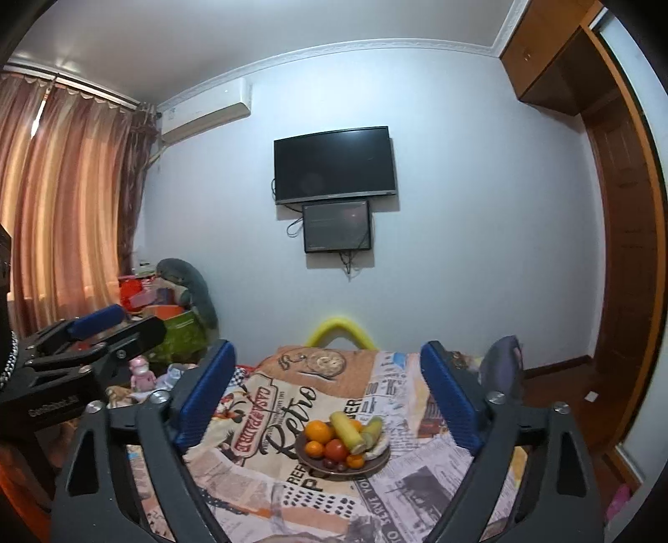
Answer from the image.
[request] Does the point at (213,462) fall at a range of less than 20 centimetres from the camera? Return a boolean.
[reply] false
